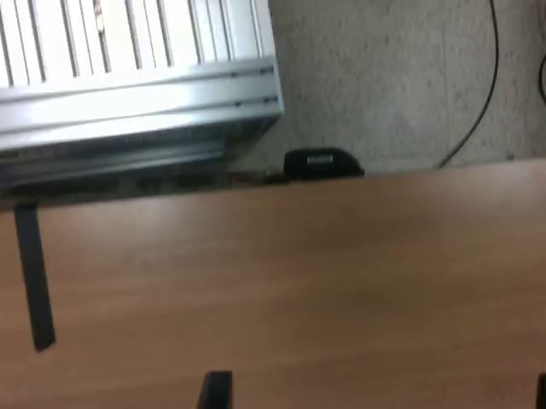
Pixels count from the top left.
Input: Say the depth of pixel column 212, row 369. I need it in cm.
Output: 59.0
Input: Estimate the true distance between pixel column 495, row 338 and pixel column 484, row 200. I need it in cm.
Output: 16.5
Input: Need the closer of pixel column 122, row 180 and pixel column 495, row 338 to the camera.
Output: pixel column 495, row 338
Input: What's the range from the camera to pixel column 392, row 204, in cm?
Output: 60.5
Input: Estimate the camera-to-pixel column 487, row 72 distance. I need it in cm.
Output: 133.7
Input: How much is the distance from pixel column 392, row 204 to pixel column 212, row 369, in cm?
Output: 28.0
